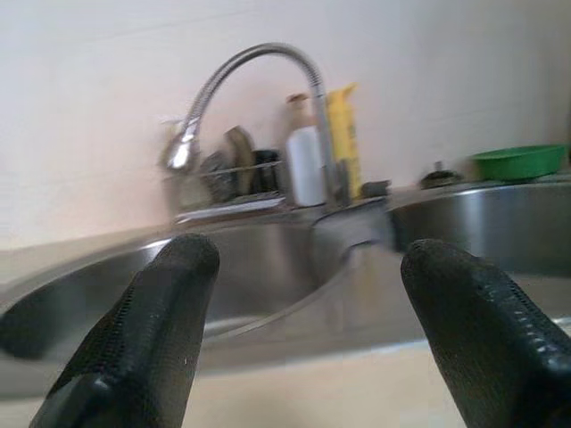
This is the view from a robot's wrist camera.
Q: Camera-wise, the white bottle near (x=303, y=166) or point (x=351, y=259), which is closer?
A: Point (x=351, y=259), by the look of it.
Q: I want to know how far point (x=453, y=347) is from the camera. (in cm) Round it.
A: About 8 centimeters.
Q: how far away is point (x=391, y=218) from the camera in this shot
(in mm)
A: That's 528 millimeters.
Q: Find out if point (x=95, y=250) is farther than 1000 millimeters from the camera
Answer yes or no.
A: No.
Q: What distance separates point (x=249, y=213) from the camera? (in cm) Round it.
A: 61 centimeters.
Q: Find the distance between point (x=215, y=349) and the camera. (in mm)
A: Its depth is about 213 millimeters.
